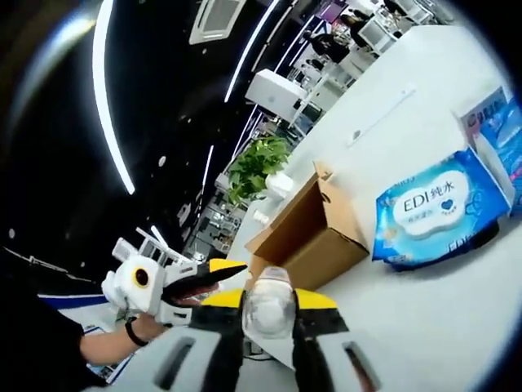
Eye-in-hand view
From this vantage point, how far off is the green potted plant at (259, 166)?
73.3 cm
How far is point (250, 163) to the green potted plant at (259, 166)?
4.5 cm
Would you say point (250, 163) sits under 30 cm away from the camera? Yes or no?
No
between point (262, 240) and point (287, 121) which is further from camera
Point (287, 121)
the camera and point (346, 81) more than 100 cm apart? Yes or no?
Yes
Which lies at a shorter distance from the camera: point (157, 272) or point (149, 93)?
Point (157, 272)
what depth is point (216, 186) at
555.4 cm
